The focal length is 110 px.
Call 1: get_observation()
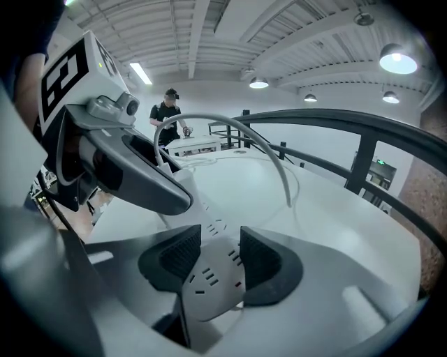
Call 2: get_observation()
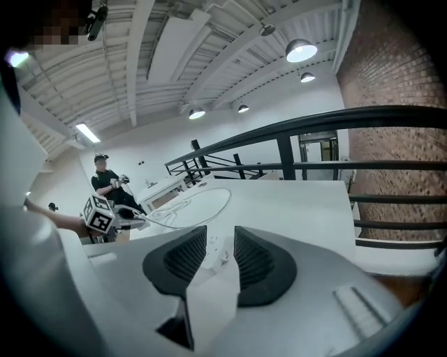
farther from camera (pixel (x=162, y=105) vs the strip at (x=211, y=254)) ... pixel (x=162, y=105)
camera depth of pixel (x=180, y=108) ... 349.5 cm
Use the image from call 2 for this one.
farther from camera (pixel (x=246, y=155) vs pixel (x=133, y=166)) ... pixel (x=246, y=155)
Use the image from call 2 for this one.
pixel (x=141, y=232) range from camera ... 36.7 cm
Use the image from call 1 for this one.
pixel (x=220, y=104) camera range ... 330.9 cm
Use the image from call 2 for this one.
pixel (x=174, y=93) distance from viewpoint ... 263.7 cm
